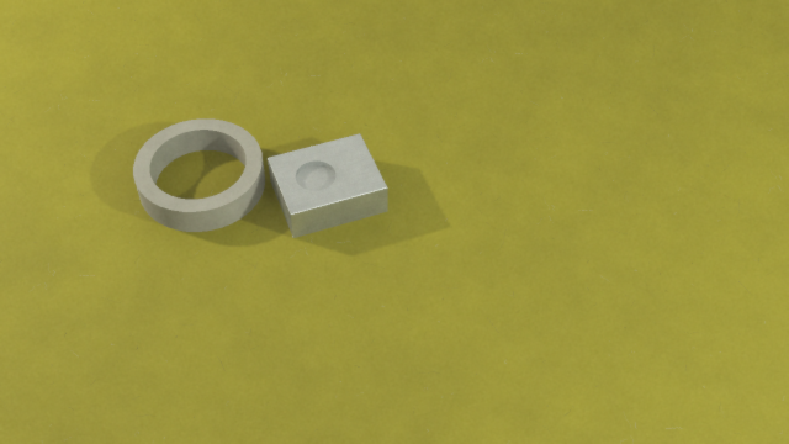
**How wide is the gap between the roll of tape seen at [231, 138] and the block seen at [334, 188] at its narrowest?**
0.4 centimetres

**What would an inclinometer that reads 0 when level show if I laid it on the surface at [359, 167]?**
0°

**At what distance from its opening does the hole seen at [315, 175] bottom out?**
0.5 centimetres

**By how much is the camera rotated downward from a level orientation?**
50°

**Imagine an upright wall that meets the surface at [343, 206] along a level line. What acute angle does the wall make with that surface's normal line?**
89°

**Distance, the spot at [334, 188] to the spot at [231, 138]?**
10.6 centimetres

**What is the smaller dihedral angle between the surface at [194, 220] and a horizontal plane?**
90°

